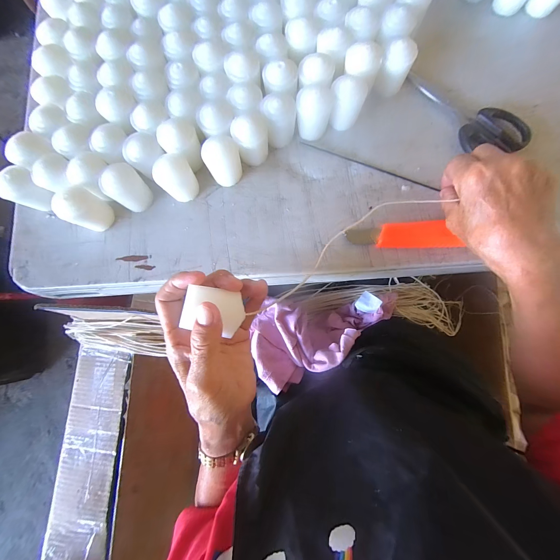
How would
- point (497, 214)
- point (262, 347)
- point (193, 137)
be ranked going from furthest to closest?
point (262, 347)
point (193, 137)
point (497, 214)

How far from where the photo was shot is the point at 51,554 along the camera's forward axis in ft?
1.421

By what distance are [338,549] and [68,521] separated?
56.0cm

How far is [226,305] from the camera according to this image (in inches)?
7.29

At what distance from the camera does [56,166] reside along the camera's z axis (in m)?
0.256

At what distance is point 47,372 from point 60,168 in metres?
1.158

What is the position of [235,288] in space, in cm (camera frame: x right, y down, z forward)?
(-3.6, 0.7, 19.9)

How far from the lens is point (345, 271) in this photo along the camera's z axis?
0.925ft

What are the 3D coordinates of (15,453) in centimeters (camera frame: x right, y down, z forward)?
(-107.3, 70.2, 100.9)

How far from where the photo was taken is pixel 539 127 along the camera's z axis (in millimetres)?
289

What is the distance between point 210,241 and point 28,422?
133.0 centimetres

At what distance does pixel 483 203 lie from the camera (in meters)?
0.201

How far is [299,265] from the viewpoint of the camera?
279mm

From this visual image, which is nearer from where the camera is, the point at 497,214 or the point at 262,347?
the point at 497,214

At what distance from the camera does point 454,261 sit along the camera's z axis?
0.271 metres

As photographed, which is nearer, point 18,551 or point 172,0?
point 172,0

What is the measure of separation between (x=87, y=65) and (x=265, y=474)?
450 millimetres

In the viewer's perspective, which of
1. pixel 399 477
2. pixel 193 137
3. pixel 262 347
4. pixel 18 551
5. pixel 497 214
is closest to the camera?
pixel 399 477

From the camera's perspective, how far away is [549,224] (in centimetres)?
19.0

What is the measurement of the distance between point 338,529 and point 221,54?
432mm

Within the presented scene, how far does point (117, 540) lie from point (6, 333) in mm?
1054

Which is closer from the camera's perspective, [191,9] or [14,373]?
[191,9]

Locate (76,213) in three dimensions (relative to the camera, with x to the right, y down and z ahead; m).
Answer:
(-0.200, -0.066, 0.245)
